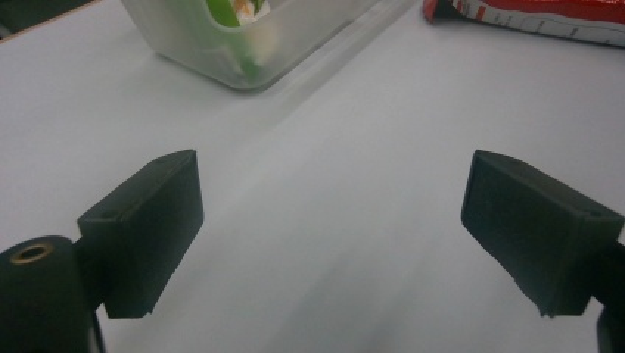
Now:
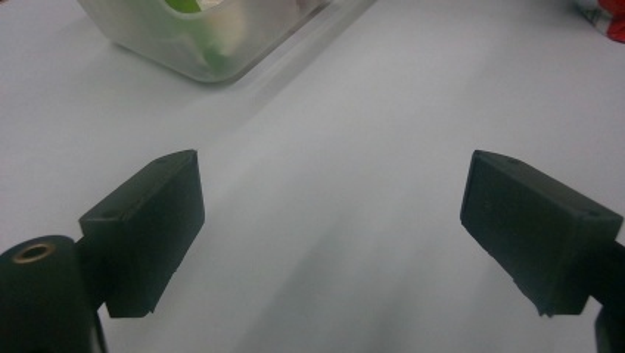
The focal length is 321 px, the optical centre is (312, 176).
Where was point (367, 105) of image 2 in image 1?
[387, 113]
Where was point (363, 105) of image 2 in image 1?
[383, 112]
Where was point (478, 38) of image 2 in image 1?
[493, 55]
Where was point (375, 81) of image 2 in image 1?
[394, 92]
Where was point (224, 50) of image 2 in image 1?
[259, 60]
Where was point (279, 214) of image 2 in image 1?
[304, 206]
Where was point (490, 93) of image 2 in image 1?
[503, 104]
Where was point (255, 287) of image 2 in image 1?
[282, 269]
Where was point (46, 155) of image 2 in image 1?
[98, 149]
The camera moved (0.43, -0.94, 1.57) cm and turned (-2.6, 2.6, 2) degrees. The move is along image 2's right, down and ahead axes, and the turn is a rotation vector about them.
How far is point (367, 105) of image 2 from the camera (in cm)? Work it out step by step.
Same point in image 1: (387, 113)
Lens distortion: small
Without the rotation = (387, 113) rotated by (2.6, -2.6, -2) degrees = (370, 96)
Parallax in y = 96 − 105 = -9 px, too small to triangulate
Estimated depth ≈ 19.0 cm
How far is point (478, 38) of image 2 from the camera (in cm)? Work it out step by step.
Same point in image 1: (493, 55)
Lens distortion: small
Without the rotation = (493, 55) rotated by (2.6, -2.6, -2) degrees = (473, 35)
Parallax in x = 473 − 478 = -5 px, too small to triangulate
Estimated depth ≈ 22.2 cm
